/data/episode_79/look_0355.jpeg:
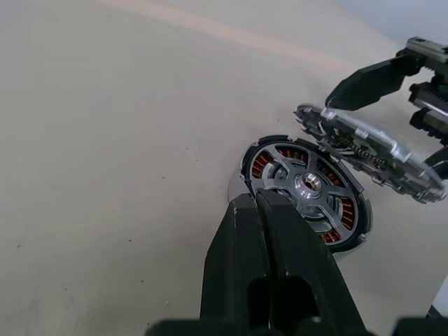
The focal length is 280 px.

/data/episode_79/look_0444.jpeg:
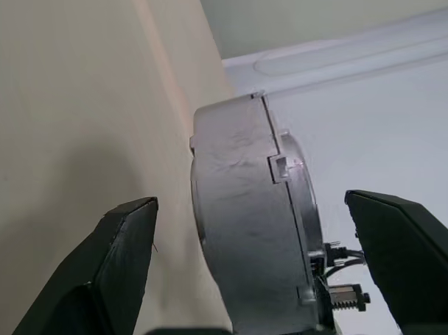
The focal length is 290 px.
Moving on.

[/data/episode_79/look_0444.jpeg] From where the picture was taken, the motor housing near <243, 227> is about 0.09 m away.
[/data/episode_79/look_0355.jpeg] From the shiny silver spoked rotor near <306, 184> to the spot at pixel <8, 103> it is 0.18 m.
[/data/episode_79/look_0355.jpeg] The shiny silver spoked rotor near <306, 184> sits 0.16 m from the camera.
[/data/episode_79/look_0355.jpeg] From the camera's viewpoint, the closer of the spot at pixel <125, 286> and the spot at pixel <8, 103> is the spot at pixel <125, 286>.
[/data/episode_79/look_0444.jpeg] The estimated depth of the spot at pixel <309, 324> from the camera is 0.10 m.
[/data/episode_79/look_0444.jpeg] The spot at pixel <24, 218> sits 0.12 m from the camera.
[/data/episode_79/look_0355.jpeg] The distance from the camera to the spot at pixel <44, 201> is 0.13 m.
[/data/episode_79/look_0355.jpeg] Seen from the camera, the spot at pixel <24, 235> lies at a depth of 0.12 m.
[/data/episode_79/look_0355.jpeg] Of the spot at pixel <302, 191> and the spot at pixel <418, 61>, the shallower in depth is the spot at pixel <302, 191>.
